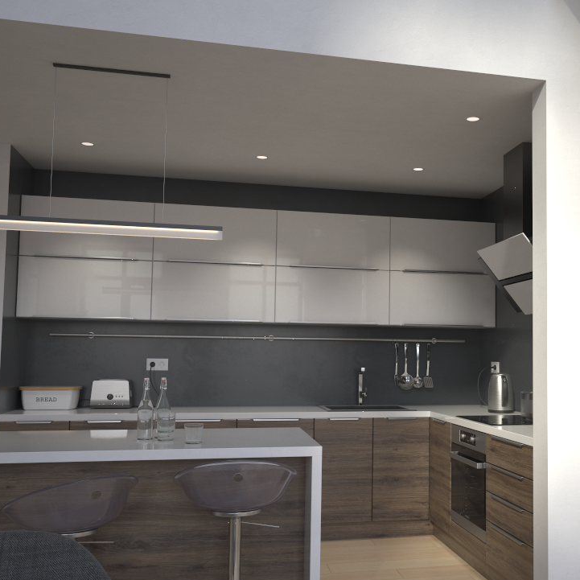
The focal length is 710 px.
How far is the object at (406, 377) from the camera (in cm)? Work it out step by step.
Edge pixels: (417, 342), (417, 388)
True size ≈ 35.4 cm
Apparent size = 388 − 342 = 46 px
Distance from the camera = focal length × true size / apparent size = 710 × 35.4 / 46 = 546.4 cm
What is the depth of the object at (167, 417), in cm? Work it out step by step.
Edge pixels: (163, 377), (163, 441)
True size ≈ 27.6 cm
Apparent size = 441 − 377 = 64 px
Distance from the camera = focal length × true size / apparent size = 710 × 27.6 / 64 = 306.2 cm
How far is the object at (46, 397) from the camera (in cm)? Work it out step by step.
Edge pixels: (21, 397), (78, 397)
True size ≈ 38.2 cm
Apparent size = 78 − 21 = 57 px
Distance from the camera = focal length × true size / apparent size = 710 × 38.2 / 57 = 475.8 cm
